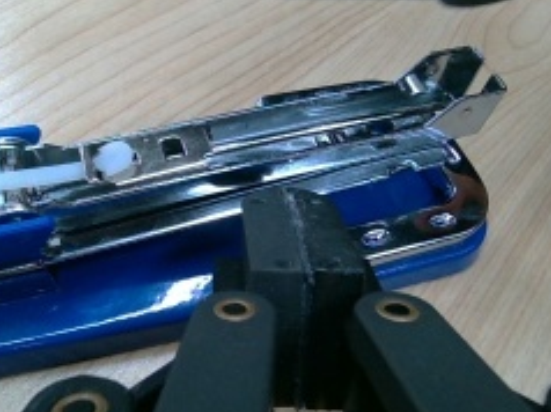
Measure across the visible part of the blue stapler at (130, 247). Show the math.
Actual size ≈ 4.3 cm
Edge pixels: (113, 140), (146, 343)
Size in pixels = √((146 − 113)² + (343 − 140)²) = 206 px
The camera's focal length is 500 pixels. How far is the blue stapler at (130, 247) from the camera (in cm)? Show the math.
Depth = focal length × actual size / size in pixels = 500 × 4.3 / 206 = 10.4 cm
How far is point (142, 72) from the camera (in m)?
0.161
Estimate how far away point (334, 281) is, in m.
0.066
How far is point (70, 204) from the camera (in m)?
0.094
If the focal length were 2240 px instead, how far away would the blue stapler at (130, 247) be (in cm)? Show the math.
Depth = focal length × actual size / size in pixels = 2240 × 4.3 / 206 = 46.8 cm
